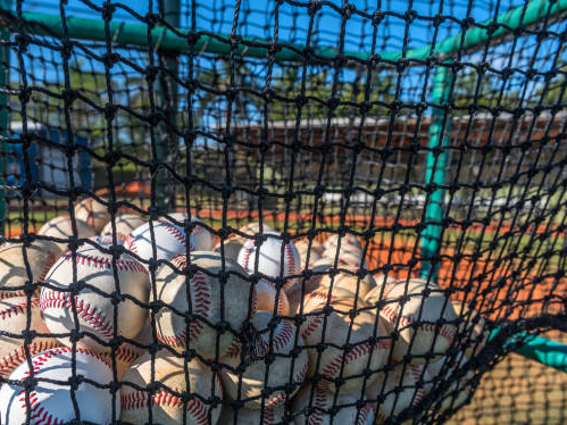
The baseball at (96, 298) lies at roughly 12.7 inches from the camera.
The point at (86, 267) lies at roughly 13.0 inches from the camera.
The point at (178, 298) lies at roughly 12.3 inches from the camera.
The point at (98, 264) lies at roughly 13.1 inches from the camera.
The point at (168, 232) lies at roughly 16.2 inches from the camera.
